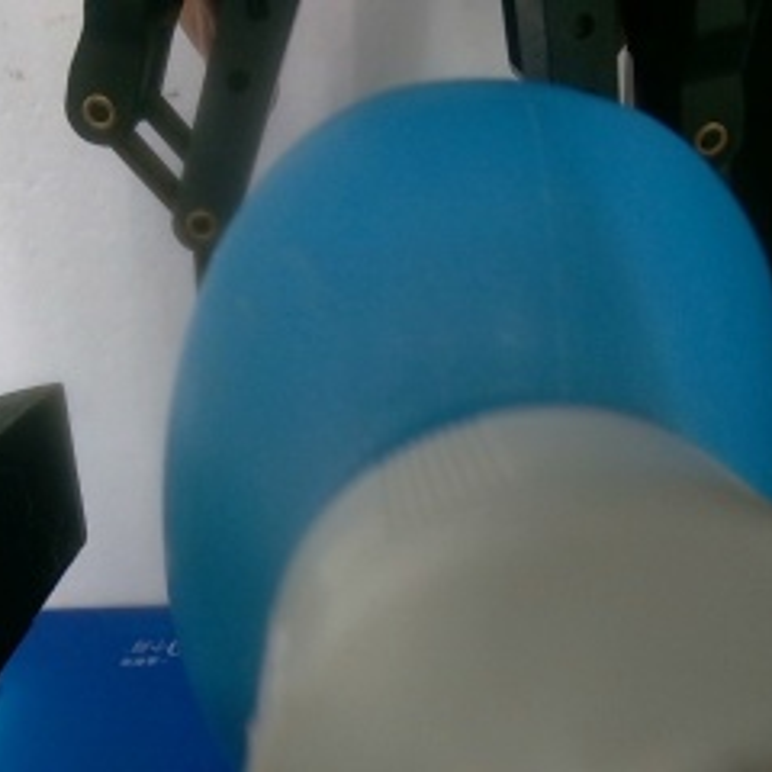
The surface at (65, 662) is 33mm above the table.
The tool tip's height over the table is 149mm.
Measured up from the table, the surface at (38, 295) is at 0mm.
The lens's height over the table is 254mm.
